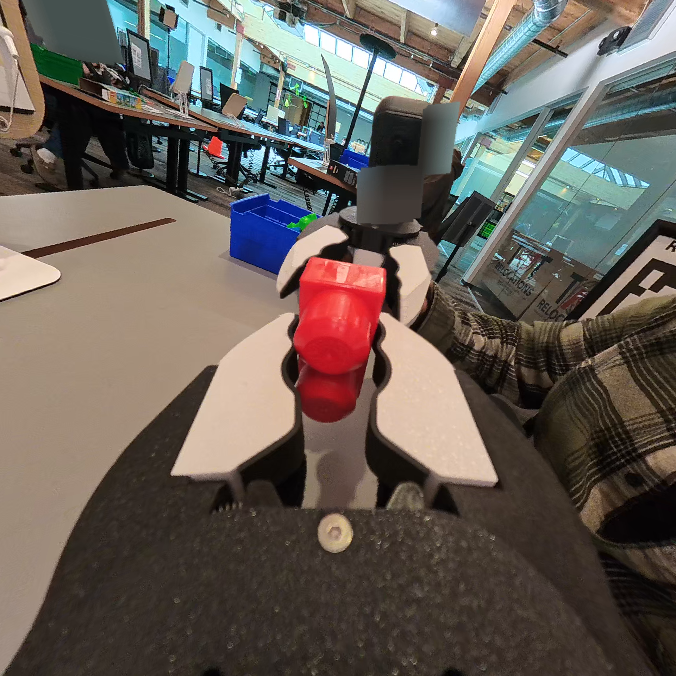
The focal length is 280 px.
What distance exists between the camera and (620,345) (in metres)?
0.330

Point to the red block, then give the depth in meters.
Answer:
[338,311], 0.096 meters

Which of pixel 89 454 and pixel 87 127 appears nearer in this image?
pixel 89 454

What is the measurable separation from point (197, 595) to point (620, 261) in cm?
95.3

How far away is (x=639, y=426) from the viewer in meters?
0.271

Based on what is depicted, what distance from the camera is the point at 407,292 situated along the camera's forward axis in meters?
0.177

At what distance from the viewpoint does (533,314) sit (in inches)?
122.07

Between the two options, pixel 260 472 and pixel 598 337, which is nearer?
pixel 260 472

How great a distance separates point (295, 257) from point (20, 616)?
25.0 cm

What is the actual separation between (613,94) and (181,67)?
4.212 m

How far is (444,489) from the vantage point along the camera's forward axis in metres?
0.062

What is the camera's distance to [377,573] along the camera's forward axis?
4.5 centimetres

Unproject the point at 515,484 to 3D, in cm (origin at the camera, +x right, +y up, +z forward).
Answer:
(3.9, -3.2, 6.2)

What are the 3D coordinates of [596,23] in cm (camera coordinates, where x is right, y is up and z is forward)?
(292.4, 356.2, 321.1)

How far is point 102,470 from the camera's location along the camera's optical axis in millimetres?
215

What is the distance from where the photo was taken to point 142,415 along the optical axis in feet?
0.849

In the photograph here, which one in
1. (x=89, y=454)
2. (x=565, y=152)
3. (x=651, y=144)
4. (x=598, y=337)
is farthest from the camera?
(x=565, y=152)

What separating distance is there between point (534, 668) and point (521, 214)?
4.892 metres
